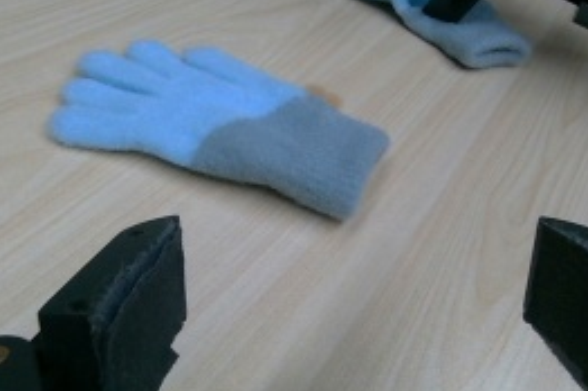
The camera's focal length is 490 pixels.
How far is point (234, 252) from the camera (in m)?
0.176
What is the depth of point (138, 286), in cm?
7.5
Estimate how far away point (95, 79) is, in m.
0.209
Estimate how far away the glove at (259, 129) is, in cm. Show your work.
True span ≈ 13.2 cm
Opposite edges: (74, 79), (377, 161)
Span in pixels = √((377 − 74)² + (161 − 79)²) = 314 px
Depth = focal length × true span / span in pixels = 490 × 13.2 / 314 = 20.6 cm
